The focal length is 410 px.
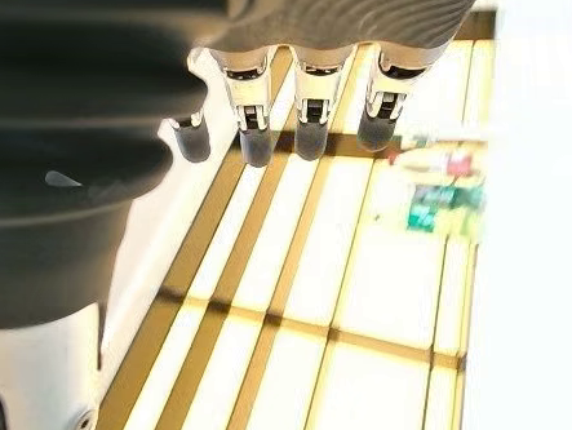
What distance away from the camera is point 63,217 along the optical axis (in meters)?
0.063

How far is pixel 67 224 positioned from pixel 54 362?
2.9 cm

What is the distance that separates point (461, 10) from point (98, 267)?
9.1 cm

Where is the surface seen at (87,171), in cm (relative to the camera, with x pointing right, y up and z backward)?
(-3.2, 0.7, -6.4)

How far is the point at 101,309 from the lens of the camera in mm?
78

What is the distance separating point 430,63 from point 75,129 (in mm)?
93

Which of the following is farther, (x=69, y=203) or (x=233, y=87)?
(x=233, y=87)

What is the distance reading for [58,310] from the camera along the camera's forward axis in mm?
70

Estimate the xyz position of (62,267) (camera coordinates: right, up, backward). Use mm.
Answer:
(-38, -9, -67)

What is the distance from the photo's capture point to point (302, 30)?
0.307 ft

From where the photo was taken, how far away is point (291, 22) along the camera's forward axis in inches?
3.58

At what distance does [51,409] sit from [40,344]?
1.6 cm

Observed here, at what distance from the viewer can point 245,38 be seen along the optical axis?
0.097 metres

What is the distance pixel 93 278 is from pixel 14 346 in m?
0.018

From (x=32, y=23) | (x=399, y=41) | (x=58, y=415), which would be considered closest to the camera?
(x=32, y=23)

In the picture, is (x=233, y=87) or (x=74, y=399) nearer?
(x=74, y=399)

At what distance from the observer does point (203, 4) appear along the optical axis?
0.065m

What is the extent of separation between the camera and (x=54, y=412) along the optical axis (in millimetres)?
75

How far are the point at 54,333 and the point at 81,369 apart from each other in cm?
1.2

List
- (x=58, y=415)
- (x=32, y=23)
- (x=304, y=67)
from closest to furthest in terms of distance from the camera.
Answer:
(x=32, y=23), (x=58, y=415), (x=304, y=67)

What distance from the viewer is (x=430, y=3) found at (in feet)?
0.295

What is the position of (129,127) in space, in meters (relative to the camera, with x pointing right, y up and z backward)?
(-0.026, 0.014, -0.067)

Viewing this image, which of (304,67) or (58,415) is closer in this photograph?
(58,415)
